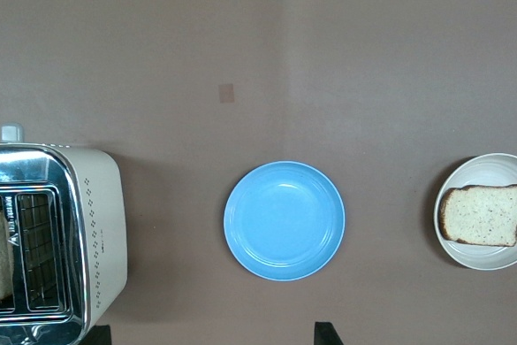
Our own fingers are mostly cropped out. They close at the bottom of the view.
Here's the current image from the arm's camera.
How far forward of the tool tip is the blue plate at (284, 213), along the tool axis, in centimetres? 41.0 centimetres
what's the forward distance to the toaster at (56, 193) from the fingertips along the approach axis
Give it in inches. 8.9 inches
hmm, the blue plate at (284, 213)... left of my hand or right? right
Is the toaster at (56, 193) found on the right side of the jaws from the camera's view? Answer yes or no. no
